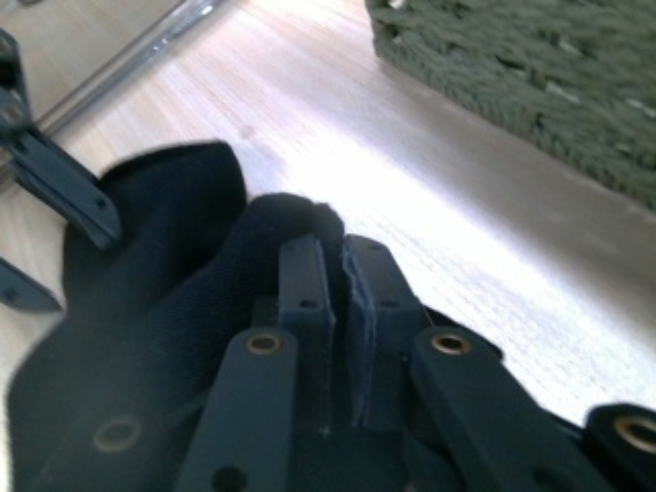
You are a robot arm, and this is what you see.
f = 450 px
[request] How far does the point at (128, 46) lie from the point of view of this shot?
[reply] 7.9 inches
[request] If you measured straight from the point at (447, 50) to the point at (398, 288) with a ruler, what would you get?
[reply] 3.1 inches
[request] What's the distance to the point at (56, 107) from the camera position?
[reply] 7.8 inches
